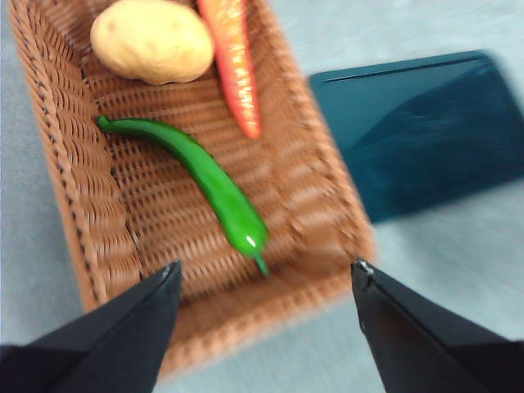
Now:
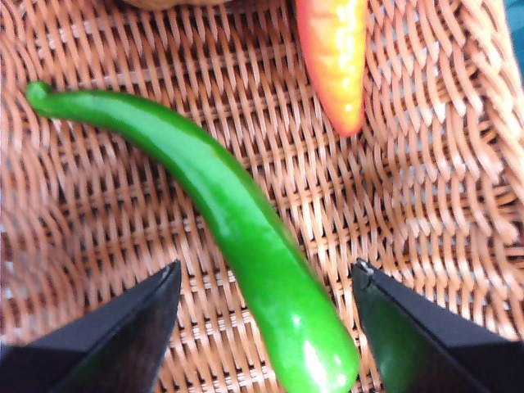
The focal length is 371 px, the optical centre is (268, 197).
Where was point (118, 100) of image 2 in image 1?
[145, 121]
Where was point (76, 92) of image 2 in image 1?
[123, 119]
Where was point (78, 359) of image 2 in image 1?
on the gripper
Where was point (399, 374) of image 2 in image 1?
on the gripper
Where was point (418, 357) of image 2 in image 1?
on the gripper
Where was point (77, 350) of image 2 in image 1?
on the gripper
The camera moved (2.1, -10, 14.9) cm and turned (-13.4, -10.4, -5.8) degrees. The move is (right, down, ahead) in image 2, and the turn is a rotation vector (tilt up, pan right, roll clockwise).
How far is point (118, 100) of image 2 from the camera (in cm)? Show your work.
Same point in image 1: (145, 121)
Lens distortion: small
Without the rotation = (145, 121) rotated by (13.4, 10.4, 5.8) degrees = (223, 20)
Disparity in x = 223 − 118 = 105 px
Pixels from centre = 223 − 268 = -45 px
Depth = (focal length × move right − pixels from centre × move ahead) ÷ disparity = (371 × 2.1 − (-45) × 14.9) ÷ 105 = (779.1 − (-670.5)) ÷ 105 = 1449.6 ÷ 105 = 13.8 cm
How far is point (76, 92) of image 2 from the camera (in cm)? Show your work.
Same point in image 1: (123, 119)
Lens distortion: small
Without the rotation = (123, 119) rotated by (13.4, 10.4, 5.8) degrees = (201, 17)
Disparity in x = 201 − 76 = 125 px
Pixels from centre = 201 − 268 = -67 px
Depth = (focal length × move right − pixels from centre × move ahead) ÷ disparity = (371 × 2.1 − (-67) × 14.9) ÷ 125 = (779.1 − (-998.3)) ÷ 125 = 1777.4 ÷ 125 = 14.2 cm
